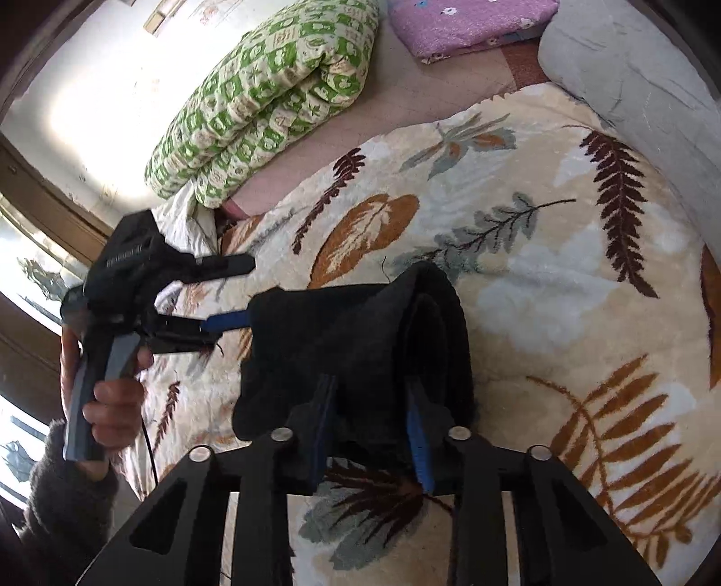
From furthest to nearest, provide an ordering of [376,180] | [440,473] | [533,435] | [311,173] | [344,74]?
[311,173]
[376,180]
[344,74]
[533,435]
[440,473]

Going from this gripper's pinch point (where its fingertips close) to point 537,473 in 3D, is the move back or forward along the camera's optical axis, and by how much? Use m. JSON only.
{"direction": "back", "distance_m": 0.072}

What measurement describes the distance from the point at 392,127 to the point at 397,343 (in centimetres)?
40.9

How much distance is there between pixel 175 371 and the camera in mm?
450

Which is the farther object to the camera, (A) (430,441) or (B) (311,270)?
(B) (311,270)

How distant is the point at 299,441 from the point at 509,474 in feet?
0.21

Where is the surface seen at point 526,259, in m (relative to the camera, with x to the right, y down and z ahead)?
(0.119, -0.038, 0.182)

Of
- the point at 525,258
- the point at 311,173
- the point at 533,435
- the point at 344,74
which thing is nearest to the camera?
the point at 533,435

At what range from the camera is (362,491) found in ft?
0.56

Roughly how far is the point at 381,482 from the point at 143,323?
0.23 meters

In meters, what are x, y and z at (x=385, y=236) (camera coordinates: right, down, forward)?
(0.019, -0.077, 0.284)

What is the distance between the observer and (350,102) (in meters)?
0.32

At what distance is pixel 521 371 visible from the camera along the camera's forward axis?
152 mm

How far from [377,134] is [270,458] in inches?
18.49

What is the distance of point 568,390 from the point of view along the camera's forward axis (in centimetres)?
12.8

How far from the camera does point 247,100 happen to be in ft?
0.88

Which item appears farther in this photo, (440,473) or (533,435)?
(533,435)

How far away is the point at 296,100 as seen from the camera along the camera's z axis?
31.4cm

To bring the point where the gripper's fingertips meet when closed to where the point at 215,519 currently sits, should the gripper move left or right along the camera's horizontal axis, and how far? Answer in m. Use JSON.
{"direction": "left", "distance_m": 0.043}

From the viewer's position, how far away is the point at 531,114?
242 millimetres

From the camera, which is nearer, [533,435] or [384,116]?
[533,435]

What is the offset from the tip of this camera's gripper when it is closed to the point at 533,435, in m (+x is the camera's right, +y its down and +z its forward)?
(0.095, 0.037, 0.000)

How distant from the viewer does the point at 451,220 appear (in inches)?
9.50

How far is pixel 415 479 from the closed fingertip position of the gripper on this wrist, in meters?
0.09

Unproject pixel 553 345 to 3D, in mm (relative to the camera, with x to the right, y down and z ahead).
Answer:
(116, 23, 146)

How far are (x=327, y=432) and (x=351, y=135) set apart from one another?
460 mm

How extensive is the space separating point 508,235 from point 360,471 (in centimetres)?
21.8
